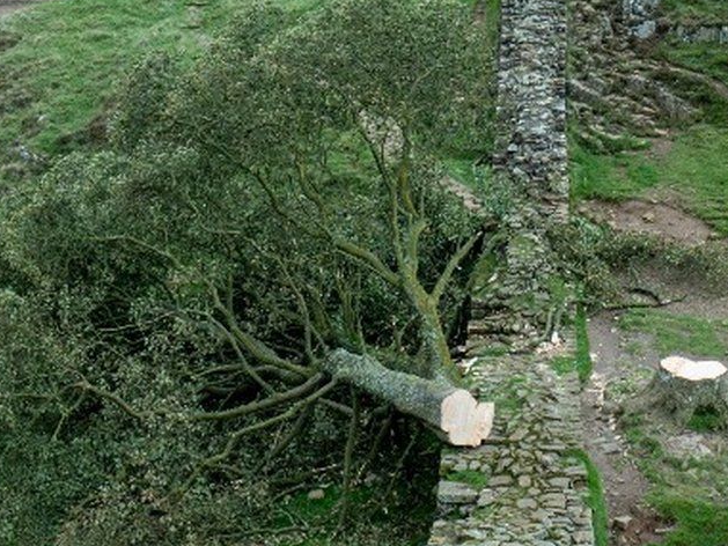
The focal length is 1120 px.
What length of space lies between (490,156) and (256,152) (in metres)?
11.8

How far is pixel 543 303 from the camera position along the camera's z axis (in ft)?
70.7

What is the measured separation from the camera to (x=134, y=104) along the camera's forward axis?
22.6m

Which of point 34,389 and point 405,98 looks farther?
point 405,98

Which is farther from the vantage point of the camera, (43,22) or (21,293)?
(43,22)

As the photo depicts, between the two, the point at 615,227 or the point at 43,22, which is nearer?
the point at 615,227

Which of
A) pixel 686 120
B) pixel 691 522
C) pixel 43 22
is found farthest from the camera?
pixel 43 22

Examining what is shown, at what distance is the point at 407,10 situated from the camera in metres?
21.5

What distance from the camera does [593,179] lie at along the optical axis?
29.2 meters

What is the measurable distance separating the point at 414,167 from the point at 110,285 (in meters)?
6.50

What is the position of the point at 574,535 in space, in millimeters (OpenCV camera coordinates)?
(2698, 3360, 14277)

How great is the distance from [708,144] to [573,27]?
285 inches

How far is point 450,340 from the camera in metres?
21.8

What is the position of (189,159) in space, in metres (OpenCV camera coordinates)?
(-2.94, -1.92, 19.08)

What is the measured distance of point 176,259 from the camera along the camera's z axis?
62.4 feet

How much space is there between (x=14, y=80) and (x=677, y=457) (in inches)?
1308

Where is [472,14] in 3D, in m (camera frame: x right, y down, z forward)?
(3.76, -8.93, 38.59)

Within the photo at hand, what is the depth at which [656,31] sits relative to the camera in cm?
3460

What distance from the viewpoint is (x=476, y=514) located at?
49.0 feet

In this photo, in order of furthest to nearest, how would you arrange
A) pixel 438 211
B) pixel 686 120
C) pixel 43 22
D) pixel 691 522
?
pixel 43 22 → pixel 686 120 → pixel 438 211 → pixel 691 522

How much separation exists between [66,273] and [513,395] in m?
7.86

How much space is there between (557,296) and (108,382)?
28.5 ft

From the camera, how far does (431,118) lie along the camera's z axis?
22.0 meters
